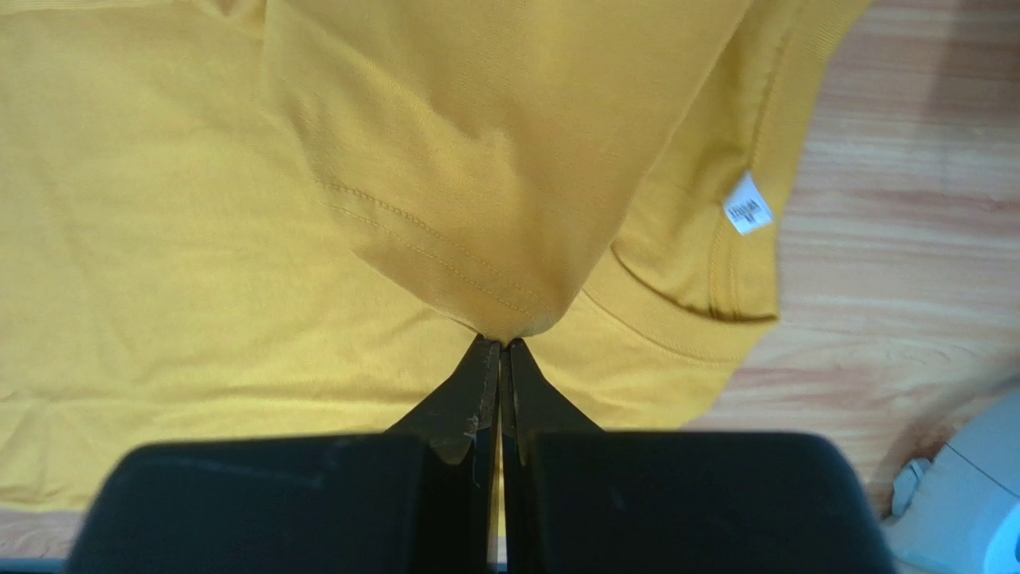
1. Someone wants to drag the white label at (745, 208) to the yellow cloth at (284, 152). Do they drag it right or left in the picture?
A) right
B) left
B
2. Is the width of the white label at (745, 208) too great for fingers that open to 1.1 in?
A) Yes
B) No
B
